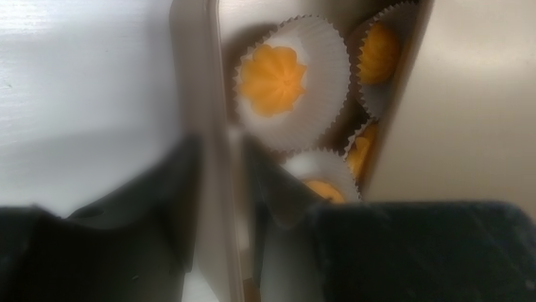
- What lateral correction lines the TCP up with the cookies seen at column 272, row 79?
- Right: 2.7 centimeters
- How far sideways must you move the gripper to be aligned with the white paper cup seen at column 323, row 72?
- Right: 6.0 centimeters
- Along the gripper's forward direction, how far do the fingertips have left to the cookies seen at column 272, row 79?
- About 6.3 centimeters
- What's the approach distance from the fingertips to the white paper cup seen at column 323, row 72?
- About 7.4 centimeters
